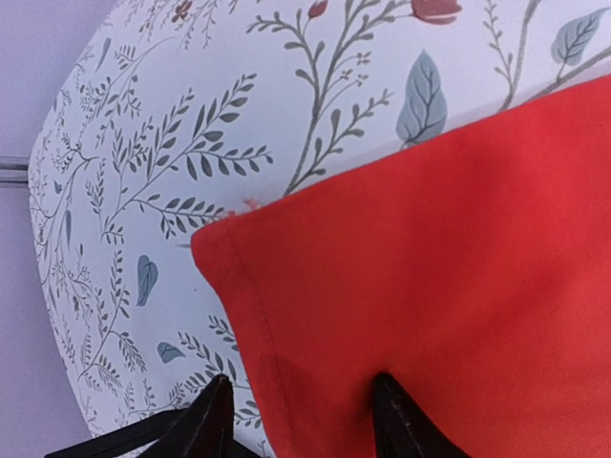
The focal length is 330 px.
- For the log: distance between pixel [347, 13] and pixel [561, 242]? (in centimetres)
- Around 9.7 centimetres, point to point.
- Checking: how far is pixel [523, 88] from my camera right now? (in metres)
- It's 0.071 metres away.
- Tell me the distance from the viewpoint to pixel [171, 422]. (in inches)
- Roughly 5.1 inches.
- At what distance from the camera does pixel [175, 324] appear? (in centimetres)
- About 14.3 centimetres.
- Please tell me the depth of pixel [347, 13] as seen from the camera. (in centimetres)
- The camera is 9.5 centimetres from pixel [347, 13].
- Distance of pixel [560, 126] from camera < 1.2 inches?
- no
